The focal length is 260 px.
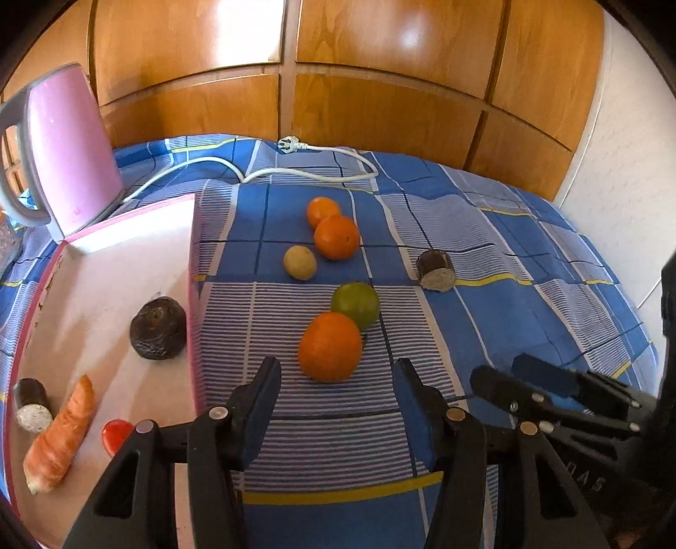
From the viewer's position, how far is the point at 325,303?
0.625 ft

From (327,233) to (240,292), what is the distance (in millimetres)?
84

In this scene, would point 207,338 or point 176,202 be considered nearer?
point 207,338

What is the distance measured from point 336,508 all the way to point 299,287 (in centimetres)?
15.4

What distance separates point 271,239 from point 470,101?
47.6cm

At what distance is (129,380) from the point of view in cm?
12.2

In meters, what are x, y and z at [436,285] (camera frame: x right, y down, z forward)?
(0.086, -0.007, 0.208)

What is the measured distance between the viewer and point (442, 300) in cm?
20.7

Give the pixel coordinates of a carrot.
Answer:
(59, 434)

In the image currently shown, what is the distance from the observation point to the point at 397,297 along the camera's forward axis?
0.671ft

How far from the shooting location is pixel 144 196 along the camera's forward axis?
267 millimetres

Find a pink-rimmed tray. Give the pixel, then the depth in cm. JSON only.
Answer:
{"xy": [126, 262], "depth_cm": 18.9}

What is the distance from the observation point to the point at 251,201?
25.9cm

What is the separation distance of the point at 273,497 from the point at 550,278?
14.29 inches

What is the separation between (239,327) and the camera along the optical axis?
0.547ft

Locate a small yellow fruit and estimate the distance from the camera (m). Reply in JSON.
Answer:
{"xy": [299, 262], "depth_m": 0.195}

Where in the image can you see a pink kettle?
(69, 147)

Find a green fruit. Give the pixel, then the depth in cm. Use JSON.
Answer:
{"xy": [355, 305], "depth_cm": 16.3}

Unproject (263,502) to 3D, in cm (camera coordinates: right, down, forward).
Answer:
(-3.7, 10.6, 9.6)

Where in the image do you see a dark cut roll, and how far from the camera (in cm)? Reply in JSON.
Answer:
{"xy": [436, 270], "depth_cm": 19.8}

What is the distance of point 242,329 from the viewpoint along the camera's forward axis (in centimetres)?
16.6

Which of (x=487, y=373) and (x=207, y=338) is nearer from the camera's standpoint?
(x=487, y=373)
